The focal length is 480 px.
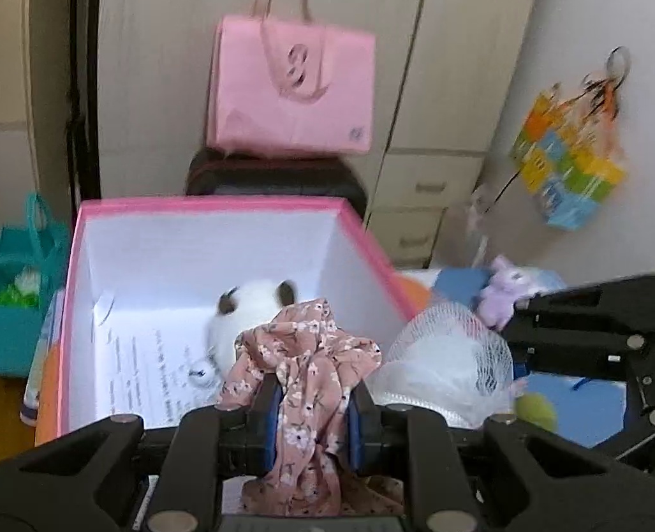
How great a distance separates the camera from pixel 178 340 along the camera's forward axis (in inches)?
14.24

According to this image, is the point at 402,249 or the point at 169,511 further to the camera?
the point at 402,249

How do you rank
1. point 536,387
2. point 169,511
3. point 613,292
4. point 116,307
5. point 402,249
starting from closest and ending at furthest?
point 169,511 → point 613,292 → point 116,307 → point 536,387 → point 402,249

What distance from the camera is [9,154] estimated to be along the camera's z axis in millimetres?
918

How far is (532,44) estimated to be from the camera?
1.097 m

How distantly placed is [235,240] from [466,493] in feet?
1.025

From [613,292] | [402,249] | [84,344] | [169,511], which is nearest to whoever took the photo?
[169,511]

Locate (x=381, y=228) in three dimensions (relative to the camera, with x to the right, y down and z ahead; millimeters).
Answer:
(151, -106, 1338)

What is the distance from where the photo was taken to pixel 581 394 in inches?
15.90

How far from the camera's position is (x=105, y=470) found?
0.230 feet

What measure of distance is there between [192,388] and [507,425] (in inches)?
10.99

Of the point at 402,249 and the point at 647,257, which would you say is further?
the point at 402,249

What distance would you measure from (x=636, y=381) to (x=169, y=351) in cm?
31.5

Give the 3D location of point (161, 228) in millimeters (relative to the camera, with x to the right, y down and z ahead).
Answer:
(-122, -28, 333)

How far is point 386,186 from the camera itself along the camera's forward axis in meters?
1.252

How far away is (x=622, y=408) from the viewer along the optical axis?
15.58 inches

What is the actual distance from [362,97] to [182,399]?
75.5 cm

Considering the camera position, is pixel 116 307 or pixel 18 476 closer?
pixel 18 476

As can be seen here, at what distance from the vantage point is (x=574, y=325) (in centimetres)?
18.6

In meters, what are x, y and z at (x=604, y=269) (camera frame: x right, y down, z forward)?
(0.618, 0.005, 0.930)

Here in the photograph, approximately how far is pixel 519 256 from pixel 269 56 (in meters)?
0.825

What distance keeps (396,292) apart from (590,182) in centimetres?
77.5

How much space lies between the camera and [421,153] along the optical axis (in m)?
1.224
